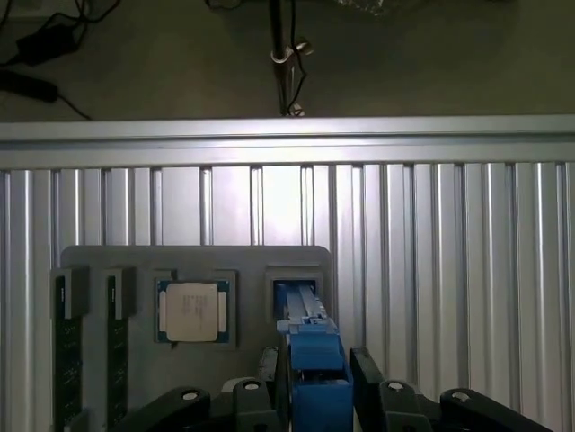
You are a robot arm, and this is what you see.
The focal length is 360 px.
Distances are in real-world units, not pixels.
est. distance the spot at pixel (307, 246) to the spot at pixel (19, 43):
1346 mm
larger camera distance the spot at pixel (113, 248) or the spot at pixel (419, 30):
the spot at pixel (419, 30)
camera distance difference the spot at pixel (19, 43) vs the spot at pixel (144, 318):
852 mm
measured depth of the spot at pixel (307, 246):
268 mm
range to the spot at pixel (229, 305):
254 mm
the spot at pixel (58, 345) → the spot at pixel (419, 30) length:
1249 mm
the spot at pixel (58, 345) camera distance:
242 mm
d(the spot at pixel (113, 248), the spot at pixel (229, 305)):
99 mm
